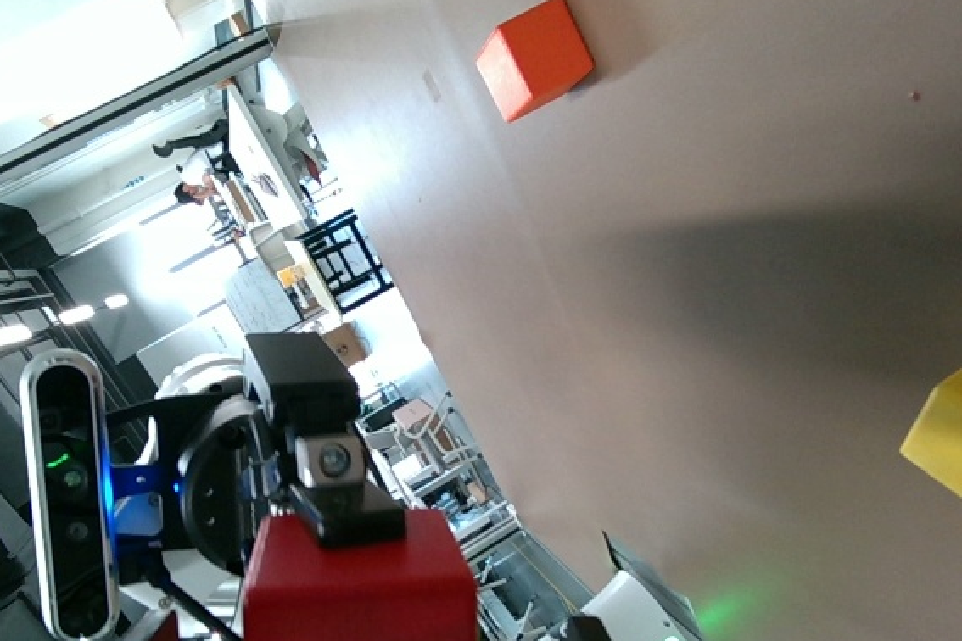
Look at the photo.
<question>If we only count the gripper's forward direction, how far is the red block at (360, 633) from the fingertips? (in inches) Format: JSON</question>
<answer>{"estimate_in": 1.2}</answer>
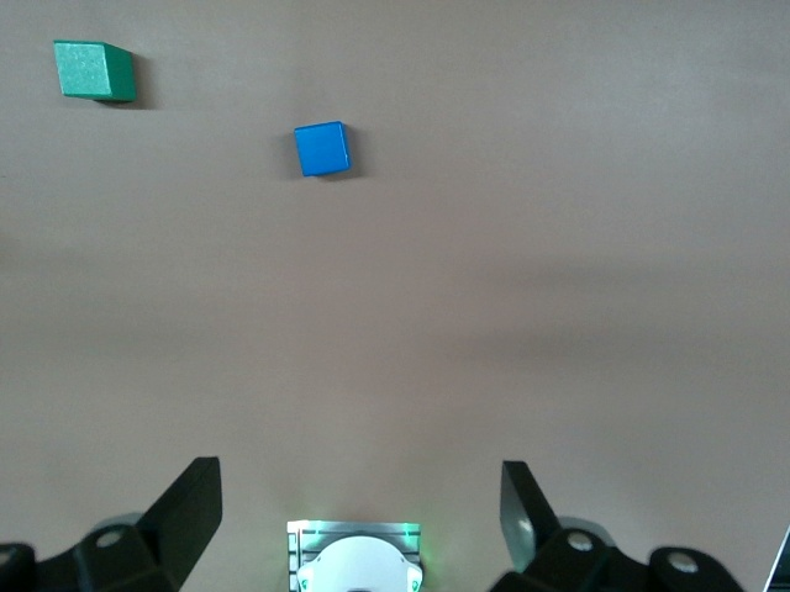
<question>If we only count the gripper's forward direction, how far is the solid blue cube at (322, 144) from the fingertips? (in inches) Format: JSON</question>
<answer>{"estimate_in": 13.9}</answer>
